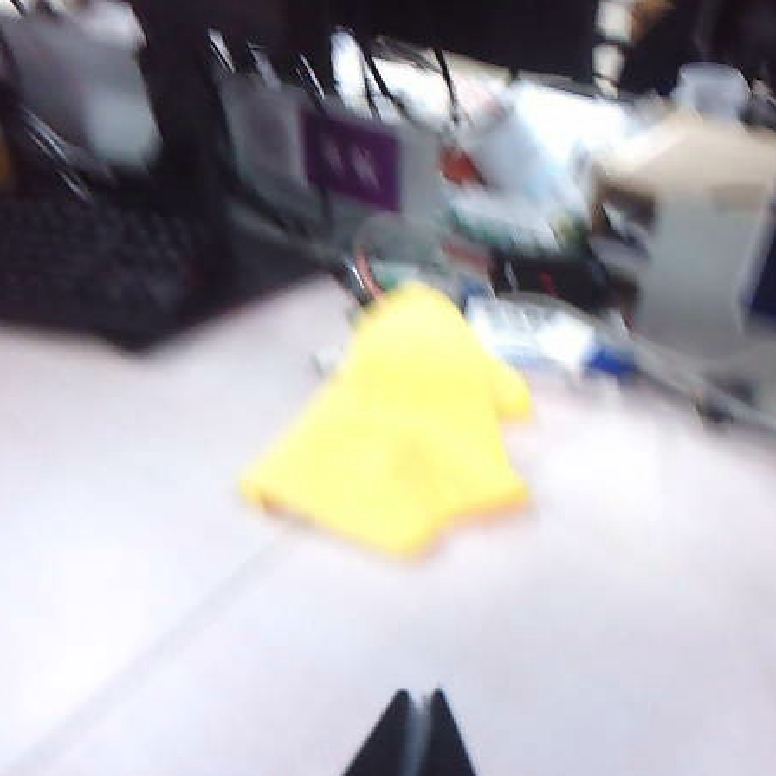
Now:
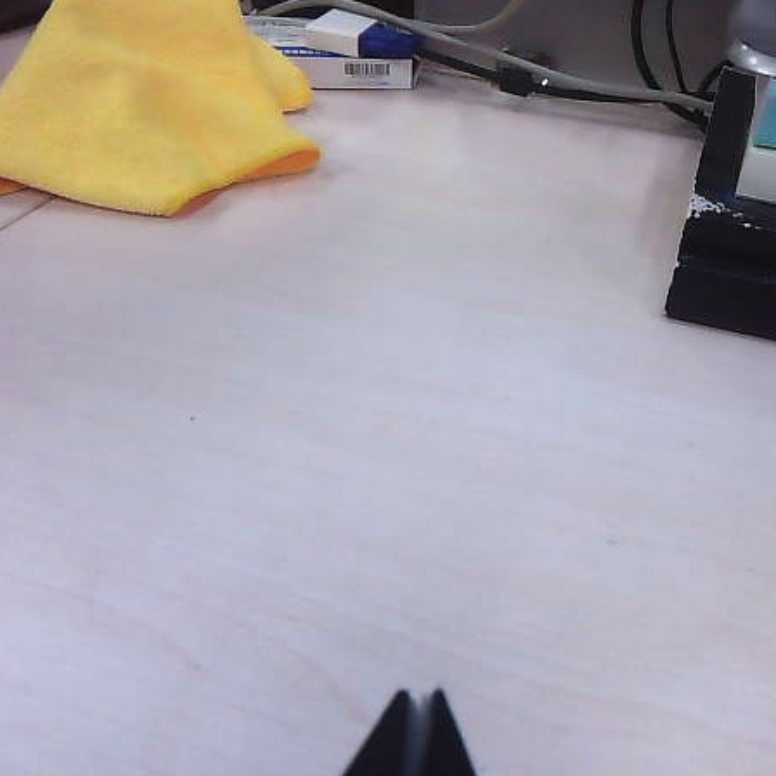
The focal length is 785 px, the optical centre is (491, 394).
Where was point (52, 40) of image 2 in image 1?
[338, 403]
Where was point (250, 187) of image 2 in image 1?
[469, 525]
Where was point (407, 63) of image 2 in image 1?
[618, 378]
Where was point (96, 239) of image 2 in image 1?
[345, 581]
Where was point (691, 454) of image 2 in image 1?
out of view
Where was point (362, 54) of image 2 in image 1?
[580, 369]
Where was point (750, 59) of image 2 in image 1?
out of view
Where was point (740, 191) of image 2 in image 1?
out of view
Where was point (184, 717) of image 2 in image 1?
out of view
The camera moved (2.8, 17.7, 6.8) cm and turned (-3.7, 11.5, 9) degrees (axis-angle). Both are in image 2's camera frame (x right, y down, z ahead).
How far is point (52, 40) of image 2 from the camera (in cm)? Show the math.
Match in image 1: (338, 403)
Lens distortion: small
Without the rotation = (338, 403) rotated by (3.7, -11.5, -9) degrees = (165, 390)
Parallax in y = 390 - 40 = 350 px
Pixels from centre = 390 - 394 = -4 px
Depth = (focal length × move down - pixels from centre × move ahead) / parallax = (785 × 17.7 - (-4) × 6.8) / 350 = (13894.5 - (-27.2)) / 350 = 13921.7 / 350 = 39.8 cm
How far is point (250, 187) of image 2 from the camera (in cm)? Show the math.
Match in image 1: (469, 525)
Lens distortion: small
Without the rotation = (469, 525) rotated by (3.7, -11.5, -9) degrees = (327, 490)
Parallax in y = 490 - 187 = 303 px
Pixels from centre = 490 - 394 = 96 px
Depth = (focal length × move down - pixels from centre × move ahead) / parallax = (785 × 17.7 - 96 × 6.8) / 303 = (13894.5 - 652.8) / 303 = 13241.7 / 303 = 43.7 cm
